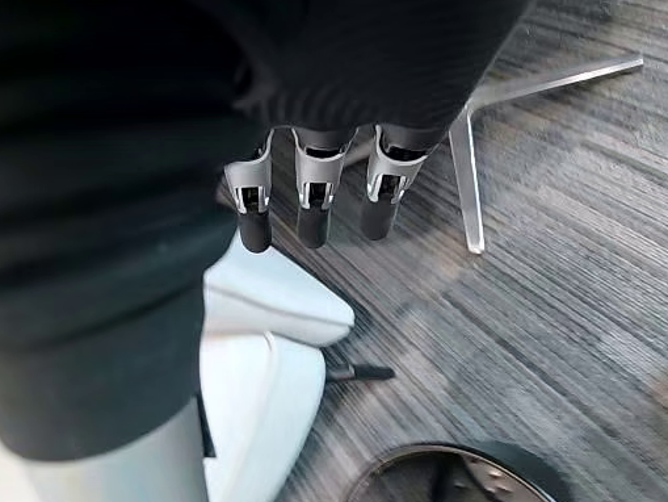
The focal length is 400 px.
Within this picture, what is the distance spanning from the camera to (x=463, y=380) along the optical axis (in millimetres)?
597

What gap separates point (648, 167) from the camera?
533 mm

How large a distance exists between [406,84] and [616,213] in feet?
1.911

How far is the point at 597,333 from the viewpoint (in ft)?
1.724

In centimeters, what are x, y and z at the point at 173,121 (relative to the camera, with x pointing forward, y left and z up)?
(5.1, 2.1, 1.7)

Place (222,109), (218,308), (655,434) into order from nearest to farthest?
(222,109)
(218,308)
(655,434)

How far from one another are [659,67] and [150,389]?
2.312 feet

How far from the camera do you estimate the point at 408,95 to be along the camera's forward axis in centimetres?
7.5

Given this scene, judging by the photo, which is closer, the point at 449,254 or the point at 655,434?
the point at 655,434

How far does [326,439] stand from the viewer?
2.270 ft

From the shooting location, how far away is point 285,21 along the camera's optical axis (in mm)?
54

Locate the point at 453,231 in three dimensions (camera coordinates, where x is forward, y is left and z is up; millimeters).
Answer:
(651, -187, 29)

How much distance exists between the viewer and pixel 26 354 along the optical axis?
0.158 ft

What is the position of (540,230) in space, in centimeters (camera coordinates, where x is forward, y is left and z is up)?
(58.5, -28.5, 2.8)

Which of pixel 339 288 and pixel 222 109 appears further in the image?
pixel 339 288

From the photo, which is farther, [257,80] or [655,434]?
[655,434]

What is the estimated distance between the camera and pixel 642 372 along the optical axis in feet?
1.621

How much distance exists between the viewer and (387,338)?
675 millimetres

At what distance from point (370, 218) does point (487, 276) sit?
48.9cm

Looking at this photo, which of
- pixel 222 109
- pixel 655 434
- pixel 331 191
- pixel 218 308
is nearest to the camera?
pixel 222 109

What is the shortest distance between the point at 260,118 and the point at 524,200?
2.003ft

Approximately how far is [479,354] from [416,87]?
22.96 inches

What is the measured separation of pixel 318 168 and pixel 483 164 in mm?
564
